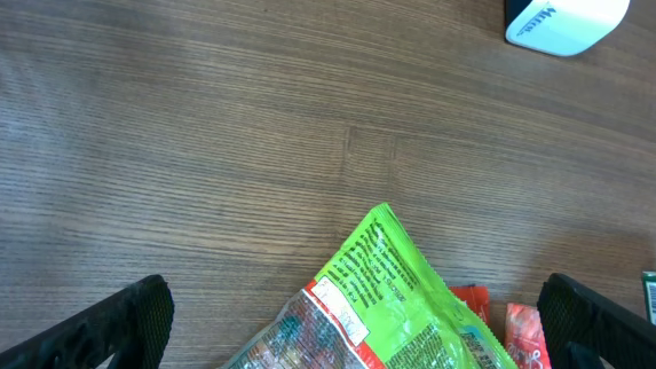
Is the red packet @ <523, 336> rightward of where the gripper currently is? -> Yes.
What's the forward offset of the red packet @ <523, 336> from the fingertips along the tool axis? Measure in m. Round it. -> 0.11 m.
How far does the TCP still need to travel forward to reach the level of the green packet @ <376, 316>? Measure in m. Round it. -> 0.09 m.
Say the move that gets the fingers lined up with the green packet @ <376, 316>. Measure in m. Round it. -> Right: 0.01 m, then down: 0.11 m.
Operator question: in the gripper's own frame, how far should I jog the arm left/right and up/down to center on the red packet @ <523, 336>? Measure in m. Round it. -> Right: 0.12 m, then down: 0.15 m.
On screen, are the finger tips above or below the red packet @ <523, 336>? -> Above.
